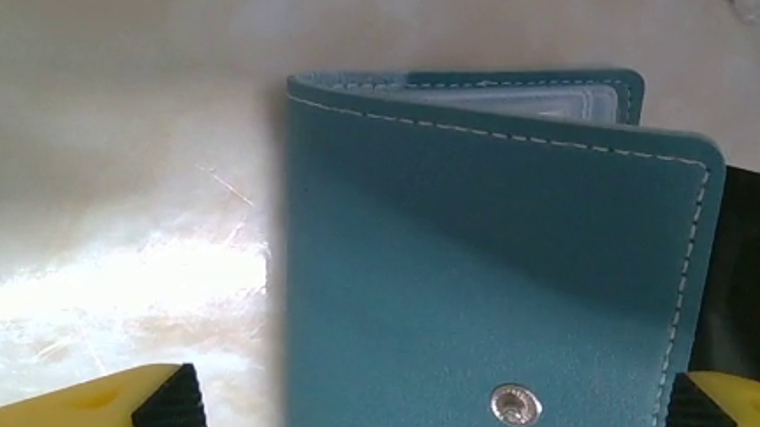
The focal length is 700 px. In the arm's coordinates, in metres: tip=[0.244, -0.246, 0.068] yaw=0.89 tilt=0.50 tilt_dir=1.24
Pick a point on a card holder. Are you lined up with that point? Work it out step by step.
Card holder: pixel (498, 257)
Going straight down, the gripper lands at: (346, 290)
Offset right in the picture ≈ 0.020 m
Offset up in the picture ≈ 0.011 m
Picture right, in the arm's axes = (cos(yaw), sin(yaw)) = (cos(0.89), sin(0.89)) = (0.629, 0.777)
Picture up, in the arm's axes = (-sin(yaw), cos(yaw)) = (-0.777, 0.629)
Move = offset right * picture right + offset up * picture up = 0.020 * (0.629, 0.777) + 0.011 * (-0.777, 0.629) = (0.004, 0.022) m
Target = tip + move = (0.244, -0.246) + (0.004, 0.022) = (0.248, -0.224) m
Distance to move = sqrt(0.004^2 + 0.022^2) = 0.022 m
Lined up (within 0.02 m)? 0.022 >= 0.02, so no
